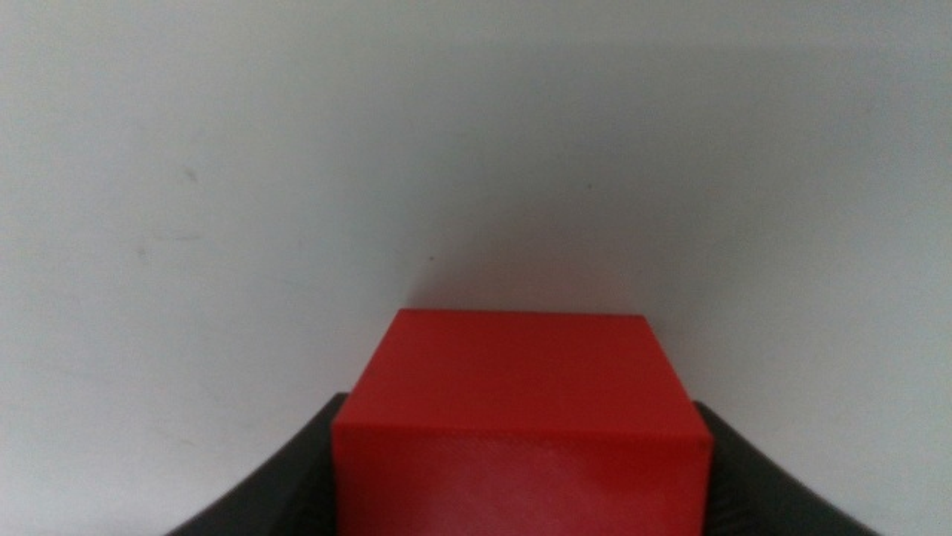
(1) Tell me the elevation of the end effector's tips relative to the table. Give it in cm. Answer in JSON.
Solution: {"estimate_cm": 2.6}
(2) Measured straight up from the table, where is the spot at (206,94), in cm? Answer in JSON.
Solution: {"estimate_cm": 0.0}
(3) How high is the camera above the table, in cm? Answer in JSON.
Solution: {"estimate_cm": 13.5}
